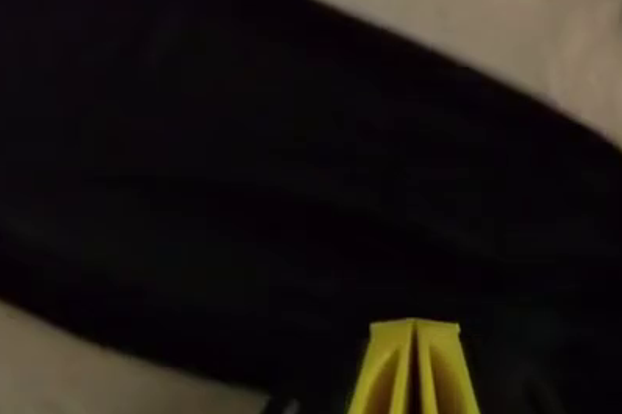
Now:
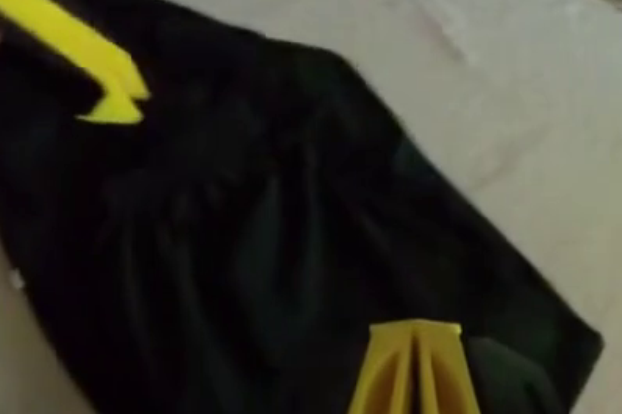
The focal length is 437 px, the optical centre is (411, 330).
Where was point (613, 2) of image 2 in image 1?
out of view
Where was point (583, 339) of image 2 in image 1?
out of view
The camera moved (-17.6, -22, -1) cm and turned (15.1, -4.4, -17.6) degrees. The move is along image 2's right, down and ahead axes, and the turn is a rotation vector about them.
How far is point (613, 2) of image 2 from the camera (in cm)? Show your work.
In image 1: out of view, so can't triangulate
Depth by eye ~ 68.9 cm
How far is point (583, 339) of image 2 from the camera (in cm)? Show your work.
In image 1: out of view, so can't triangulate
Depth by eye ~ 34.0 cm
